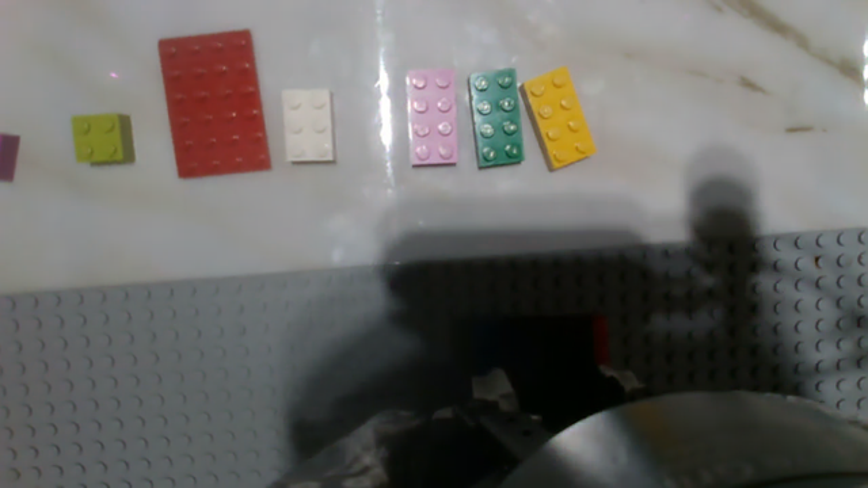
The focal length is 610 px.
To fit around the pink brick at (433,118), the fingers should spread 0.6 in.
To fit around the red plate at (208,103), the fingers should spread 1.3 in.
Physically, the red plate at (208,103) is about 1.9 in in length.
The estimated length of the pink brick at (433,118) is 1.3 in.
